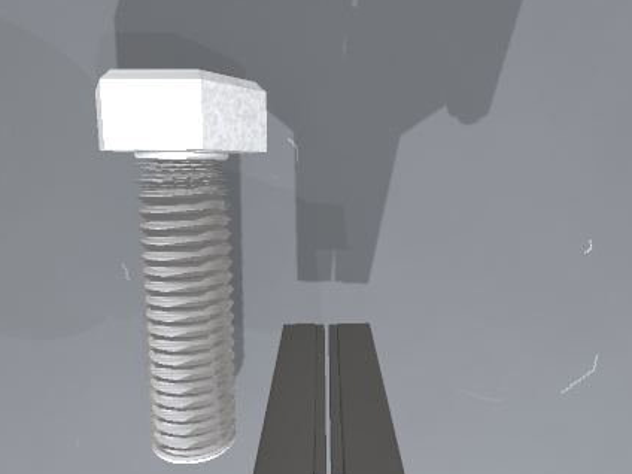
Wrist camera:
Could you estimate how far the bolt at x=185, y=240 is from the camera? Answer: Approx. 9.6 centimetres
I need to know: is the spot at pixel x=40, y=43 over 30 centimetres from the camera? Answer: No
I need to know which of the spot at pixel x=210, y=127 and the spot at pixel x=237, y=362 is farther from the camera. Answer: The spot at pixel x=237, y=362
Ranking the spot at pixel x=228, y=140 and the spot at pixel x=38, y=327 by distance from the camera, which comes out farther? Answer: The spot at pixel x=38, y=327
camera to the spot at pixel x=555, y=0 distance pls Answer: Approx. 10.7 centimetres
